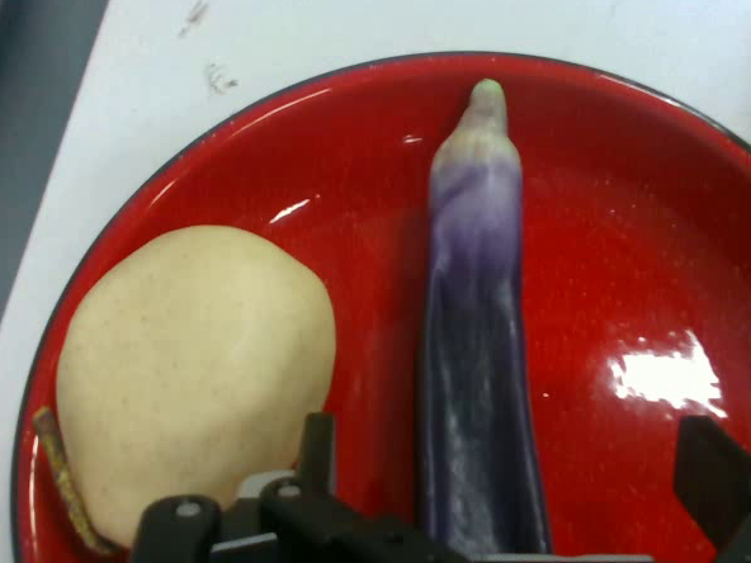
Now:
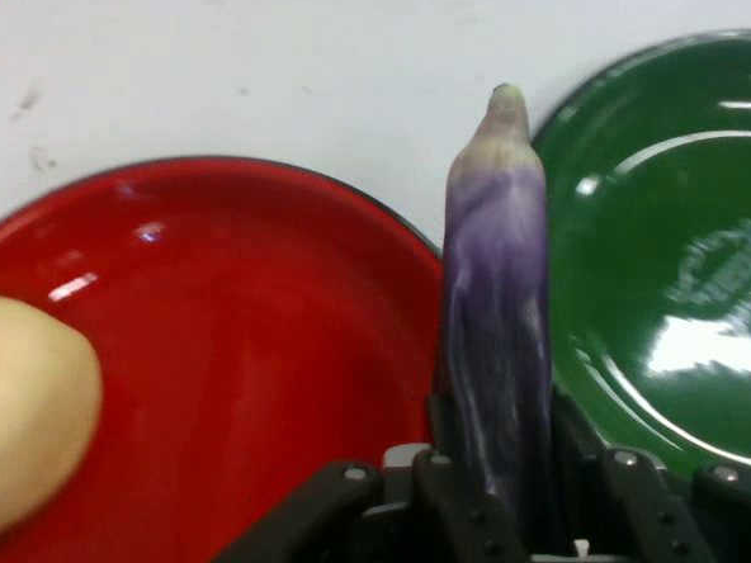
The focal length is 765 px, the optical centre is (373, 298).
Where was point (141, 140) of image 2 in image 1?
[332, 50]
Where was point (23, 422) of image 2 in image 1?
[271, 376]
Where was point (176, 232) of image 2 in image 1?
[393, 152]
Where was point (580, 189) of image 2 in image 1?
out of view
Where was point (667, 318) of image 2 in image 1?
out of view
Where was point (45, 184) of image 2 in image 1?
[226, 107]
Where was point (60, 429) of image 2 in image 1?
[304, 384]
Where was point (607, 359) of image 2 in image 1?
out of view
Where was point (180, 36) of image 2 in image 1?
out of view
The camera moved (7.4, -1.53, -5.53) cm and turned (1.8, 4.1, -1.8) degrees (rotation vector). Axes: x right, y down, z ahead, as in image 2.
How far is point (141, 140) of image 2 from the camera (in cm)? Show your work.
In image 1: (332, 50)
Lens distortion: small
Corrected for the turn = (332, 50) rotated by (-1.8, -4.1, 1.8) degrees = (285, 73)
Shift in x = 285 − 141 = 144 px
Pixels from centre = 285 − 373 = -88 px
Depth = (focal length × move right − pixels from centre × move ahead) ÷ shift = (765 × 7.4 − (-88) × (-5.53)) ÷ 144 = (5661 − 486.64) ÷ 144 = 5174.36 ÷ 144 = 35.9 cm
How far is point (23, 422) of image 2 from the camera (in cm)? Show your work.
In image 1: (271, 376)
Lens distortion: small
Corrected for the turn = (271, 376) rotated by (-1.8, -4.1, 1.8) degrees = (211, 397)
Shift in x = 211 − 23 = 188 px
Pixels from centre = 211 − 373 = -162 px
Depth = (focal length × move right − pixels from centre × move ahead) ÷ shift = (765 × 7.4 − (-162) × (-5.53)) ÷ 188 = (5661 − 895.86) ÷ 188 = 4765.14 ÷ 188 = 25.3 cm
